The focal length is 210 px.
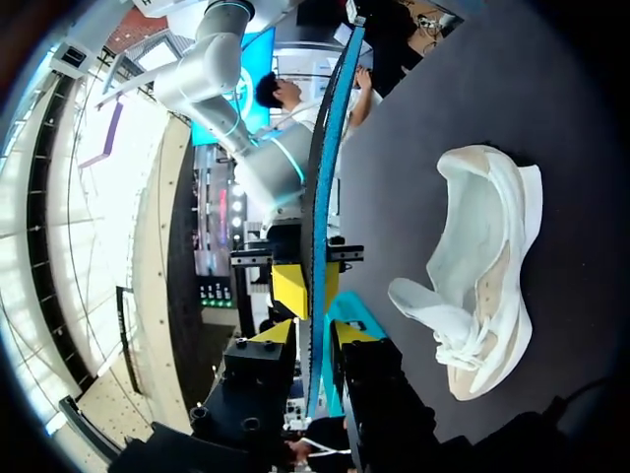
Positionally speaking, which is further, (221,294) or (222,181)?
(221,294)

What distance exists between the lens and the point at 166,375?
13.372 ft

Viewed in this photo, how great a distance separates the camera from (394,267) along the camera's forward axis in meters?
0.480

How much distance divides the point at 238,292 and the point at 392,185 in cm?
669.3

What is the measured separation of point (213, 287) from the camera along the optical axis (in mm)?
6236

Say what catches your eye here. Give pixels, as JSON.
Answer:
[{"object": "thin blue strip", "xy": [320, 197]}]

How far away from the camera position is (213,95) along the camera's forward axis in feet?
0.981

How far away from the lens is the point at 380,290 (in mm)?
552

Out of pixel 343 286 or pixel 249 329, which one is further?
pixel 249 329

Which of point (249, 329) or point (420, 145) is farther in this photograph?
point (249, 329)

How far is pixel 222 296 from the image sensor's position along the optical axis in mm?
6321

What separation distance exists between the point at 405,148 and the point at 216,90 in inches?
16.34

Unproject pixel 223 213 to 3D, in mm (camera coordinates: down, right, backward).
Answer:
(-865, -2759, -5997)

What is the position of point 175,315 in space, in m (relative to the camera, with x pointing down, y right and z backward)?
(2.258, -4.170, -5.031)

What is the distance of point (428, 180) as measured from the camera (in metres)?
0.332

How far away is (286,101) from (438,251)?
1.235 meters

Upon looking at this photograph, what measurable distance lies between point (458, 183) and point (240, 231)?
6.472 meters

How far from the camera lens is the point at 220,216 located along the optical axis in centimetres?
599.2
